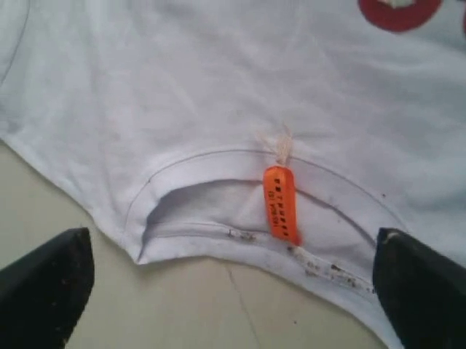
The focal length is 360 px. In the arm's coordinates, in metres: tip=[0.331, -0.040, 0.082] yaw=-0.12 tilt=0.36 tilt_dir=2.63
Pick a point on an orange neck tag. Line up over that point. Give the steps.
Orange neck tag: at (282, 204)
Going straight down, the gripper lands at: (285, 182)
Error right in the picture: about -0.001 m
Error up in the picture: about -0.014 m
Picture right, in the arm's axes = (cos(yaw), sin(yaw)) = (cos(-0.12), sin(-0.12)) = (0.993, -0.120)
Picture up, in the arm's axes = (-sin(yaw), cos(yaw)) = (0.120, 0.993)
Move = error right * picture right + error up * picture up = -0.001 * (0.993, -0.120) + (-0.014) * (0.120, 0.993) = (-0.003, -0.014) m
Target = tip + move = (0.331, -0.040) + (-0.003, -0.014) = (0.328, -0.054) m
Length of the move = sqrt((-0.003)^2 + (-0.014)^2) = 0.014 m
Lined up already (within 0.02 m)? 0.014 < 0.02, so yes
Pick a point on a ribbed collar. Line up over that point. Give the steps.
Ribbed collar: at (219, 233)
Going straight down, the gripper lands at: (285, 182)
Error right in the picture: about -0.045 m
Error up in the picture: about -0.044 m
Picture right, in the arm's axes = (cos(yaw), sin(yaw)) = (cos(-0.12), sin(-0.12)) = (0.993, -0.120)
Picture up, in the arm's axes = (-sin(yaw), cos(yaw)) = (0.120, 0.993)
Move = error right * picture right + error up * picture up = -0.045 * (0.993, -0.120) + (-0.044) * (0.120, 0.993) = (-0.050, -0.038) m
Target = tip + move = (0.331, -0.040) + (-0.050, -0.038) = (0.281, -0.078) m
Length of the move = sqrt((-0.050)^2 + (-0.038)^2) = 0.063 m
Lined up already (within 0.02 m)? 0.063 >= 0.02, so no
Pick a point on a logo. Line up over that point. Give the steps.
Logo: at (400, 11)
Going straight down, the gripper lands at: (285, 182)
Error right in the picture: about 0.051 m
Error up in the picture: about 0.089 m
Picture right, in the arm's axes = (cos(yaw), sin(yaw)) = (cos(-0.12), sin(-0.12)) = (0.993, -0.120)
Picture up, in the arm's axes = (-sin(yaw), cos(yaw)) = (0.120, 0.993)
Move = error right * picture right + error up * picture up = 0.051 * (0.993, -0.120) + 0.089 * (0.120, 0.993) = (0.061, 0.082) m
Target = tip + move = (0.331, -0.040) + (0.061, 0.082) = (0.392, 0.042) m
Length of the move = sqrt(0.061^2 + 0.082^2) = 0.102 m
Lined up already (within 0.02 m)? 0.102 >= 0.02, so no
